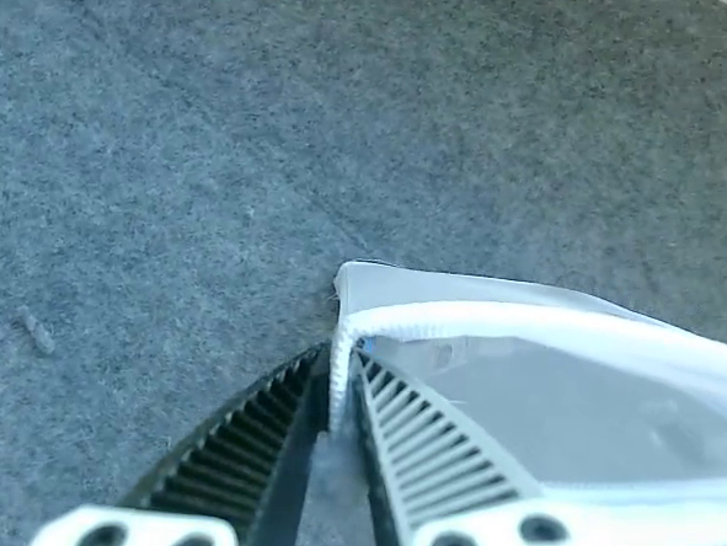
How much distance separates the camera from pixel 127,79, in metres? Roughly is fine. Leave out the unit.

0.33

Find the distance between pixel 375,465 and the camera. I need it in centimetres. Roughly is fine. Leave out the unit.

10

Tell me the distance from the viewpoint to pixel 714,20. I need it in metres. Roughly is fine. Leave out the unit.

0.41

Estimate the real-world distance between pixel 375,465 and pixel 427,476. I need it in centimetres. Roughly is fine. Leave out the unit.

1

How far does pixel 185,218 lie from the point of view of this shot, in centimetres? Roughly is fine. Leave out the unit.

31

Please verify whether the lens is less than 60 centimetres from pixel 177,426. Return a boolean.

true

